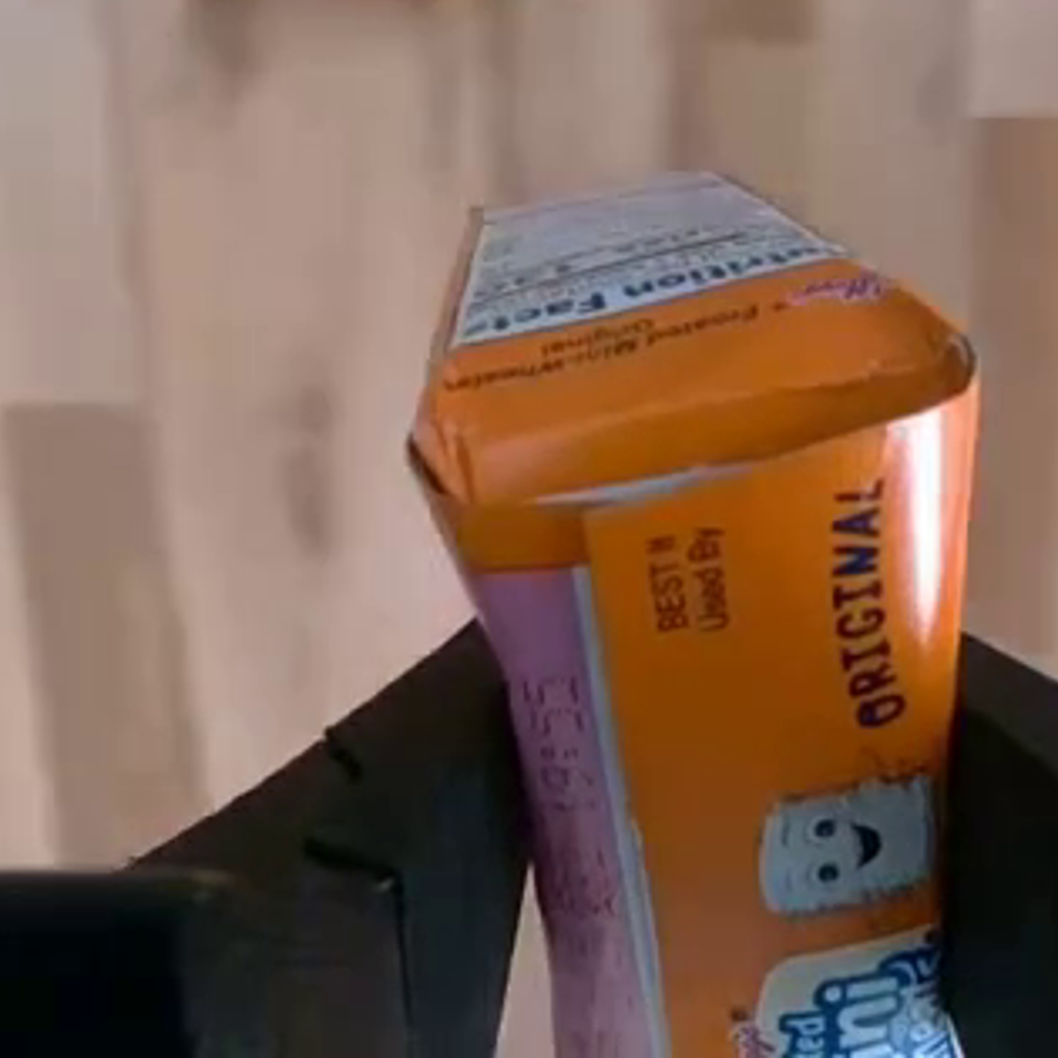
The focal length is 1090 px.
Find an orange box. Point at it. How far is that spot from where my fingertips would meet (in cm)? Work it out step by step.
Where the fingertips would meet: at (718, 641), depth ~ 10.9 cm
Orange box: at (700, 424), depth ~ 7.0 cm
Forward = object depth - fingertip depth = 7.0 - 10.9 = -3.9 cm
Right of the fingertips ~ -0.5 cm
Down from the fingertips ~ -2.0 cm
Distance = sqrt(forward**2 + right**2 + down**2) = sqrt((-3.9)**2 + (-0.5)**2 + (-2.0)**2) = 4.4 cm
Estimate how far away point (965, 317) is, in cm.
30.9
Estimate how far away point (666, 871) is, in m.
0.081
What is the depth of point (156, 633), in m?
0.309
